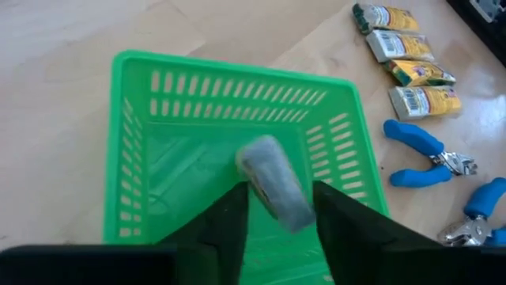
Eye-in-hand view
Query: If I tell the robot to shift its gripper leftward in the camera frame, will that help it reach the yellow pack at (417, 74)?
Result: no
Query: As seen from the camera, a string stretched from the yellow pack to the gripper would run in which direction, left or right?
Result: left
